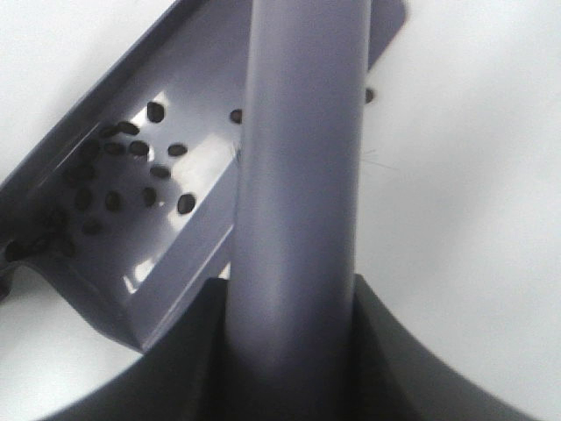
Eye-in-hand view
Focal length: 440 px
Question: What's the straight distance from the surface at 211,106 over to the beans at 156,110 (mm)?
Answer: 31 millimeters

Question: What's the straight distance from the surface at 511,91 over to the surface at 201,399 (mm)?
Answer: 239 millimeters

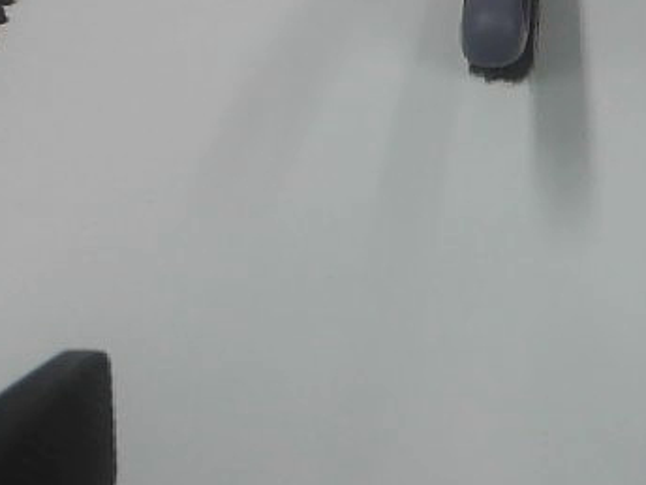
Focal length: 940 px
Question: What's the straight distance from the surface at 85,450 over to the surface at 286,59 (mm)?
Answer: 474 millimeters

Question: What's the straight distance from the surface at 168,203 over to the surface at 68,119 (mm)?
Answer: 92 millimeters

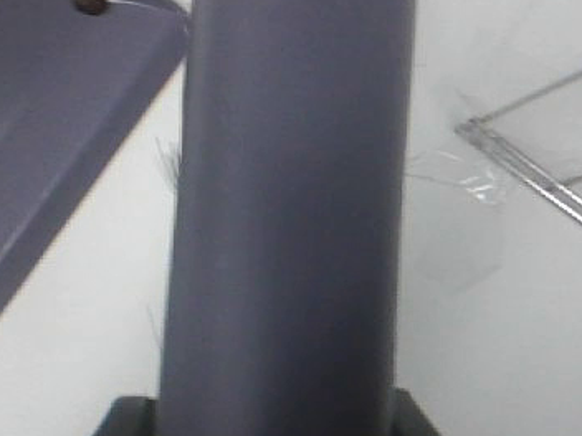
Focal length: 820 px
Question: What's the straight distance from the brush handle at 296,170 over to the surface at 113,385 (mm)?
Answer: 180 millimeters

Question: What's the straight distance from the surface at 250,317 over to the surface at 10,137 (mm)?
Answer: 187 millimeters

